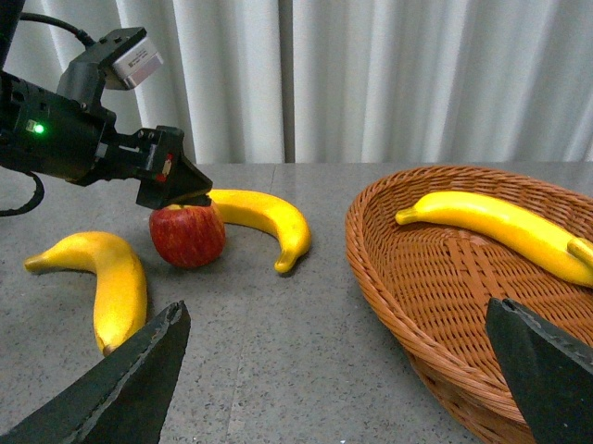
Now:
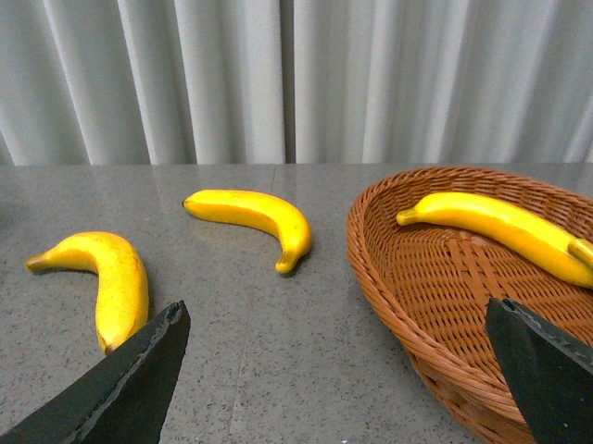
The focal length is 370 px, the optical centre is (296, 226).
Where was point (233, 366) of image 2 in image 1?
[231, 366]
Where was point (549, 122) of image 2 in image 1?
[549, 121]
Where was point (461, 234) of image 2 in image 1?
[461, 233]
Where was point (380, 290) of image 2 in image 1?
[378, 290]
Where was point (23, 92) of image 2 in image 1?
hidden
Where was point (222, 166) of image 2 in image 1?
[221, 166]
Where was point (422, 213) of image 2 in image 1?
[422, 212]
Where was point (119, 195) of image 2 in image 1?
[117, 195]
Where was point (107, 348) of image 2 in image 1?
[105, 348]
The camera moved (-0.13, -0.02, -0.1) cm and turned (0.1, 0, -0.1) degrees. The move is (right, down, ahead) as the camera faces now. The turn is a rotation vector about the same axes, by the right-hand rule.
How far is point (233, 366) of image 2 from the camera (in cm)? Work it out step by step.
Match in image 1: (231, 366)
Lens distortion: small
With the camera's turn undone = (231, 366) rotated by (-0.1, 0, 0.1) degrees = (231, 367)
Disparity in x = 231 - 233 = -2 px, too small to triangulate
Estimated depth: about 27.6 cm
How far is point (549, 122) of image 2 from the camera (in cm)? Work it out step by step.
Match in image 1: (549, 121)
Lens distortion: small
With the camera's turn undone = (549, 121) rotated by (-0.1, 0, 0.1) degrees = (549, 122)
Disparity in x = 549 - 549 = 0 px, too small to triangulate
Estimated depth: about 63.7 cm
